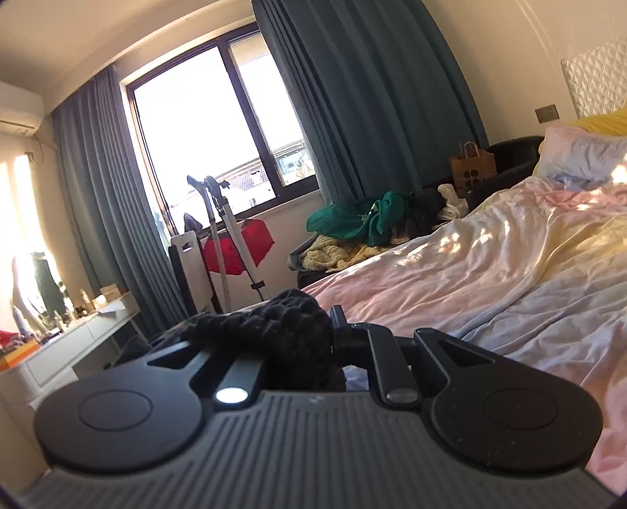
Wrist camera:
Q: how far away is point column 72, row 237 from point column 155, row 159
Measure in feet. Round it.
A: About 3 ft.
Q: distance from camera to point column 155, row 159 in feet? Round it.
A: About 6 ft.
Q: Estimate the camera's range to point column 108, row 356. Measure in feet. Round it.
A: About 5 ft.
